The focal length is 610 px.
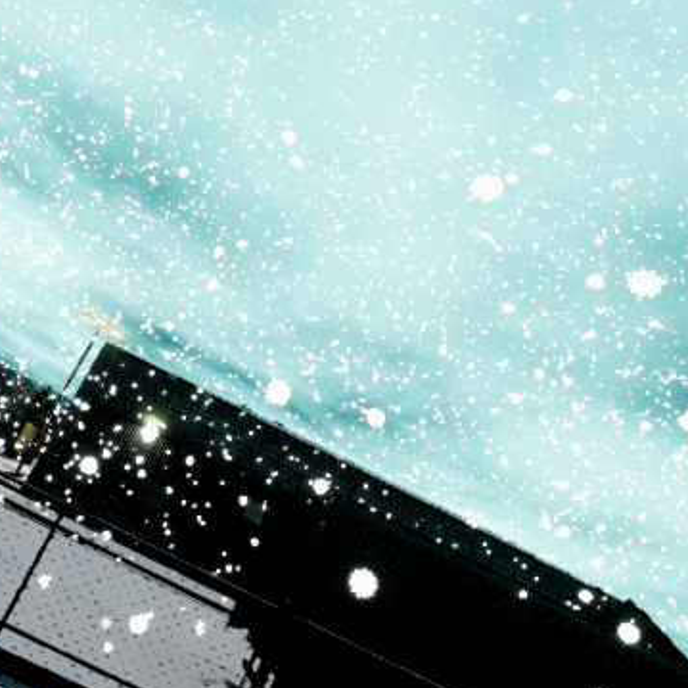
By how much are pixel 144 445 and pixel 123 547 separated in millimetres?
4585

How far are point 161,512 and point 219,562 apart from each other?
11.4ft

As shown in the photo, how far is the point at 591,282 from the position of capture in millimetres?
6417

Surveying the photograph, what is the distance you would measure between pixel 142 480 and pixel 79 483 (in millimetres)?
2876

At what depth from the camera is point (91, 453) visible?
89.0 ft

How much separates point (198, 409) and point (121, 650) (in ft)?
65.7

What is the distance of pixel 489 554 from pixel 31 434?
39831 millimetres

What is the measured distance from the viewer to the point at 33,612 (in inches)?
356

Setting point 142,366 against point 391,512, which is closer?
point 142,366

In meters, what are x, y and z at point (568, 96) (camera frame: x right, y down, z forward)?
(1.93, -2.20, 5.85)

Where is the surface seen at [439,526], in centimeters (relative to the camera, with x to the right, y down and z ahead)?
(413, 856, 2984)

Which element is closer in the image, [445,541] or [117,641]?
[117,641]

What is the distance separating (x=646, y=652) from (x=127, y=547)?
21760 millimetres

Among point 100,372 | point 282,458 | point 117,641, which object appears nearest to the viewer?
point 117,641

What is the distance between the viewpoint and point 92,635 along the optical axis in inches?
379

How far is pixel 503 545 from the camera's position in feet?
106

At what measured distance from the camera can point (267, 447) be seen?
29908 millimetres

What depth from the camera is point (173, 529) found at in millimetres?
27442

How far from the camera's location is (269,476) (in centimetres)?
2947

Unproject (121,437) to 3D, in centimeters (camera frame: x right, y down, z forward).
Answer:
(-1061, 452, 2762)

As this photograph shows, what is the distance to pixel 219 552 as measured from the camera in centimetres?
2789

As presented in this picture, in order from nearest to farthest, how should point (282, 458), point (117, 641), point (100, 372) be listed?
point (117, 641), point (100, 372), point (282, 458)
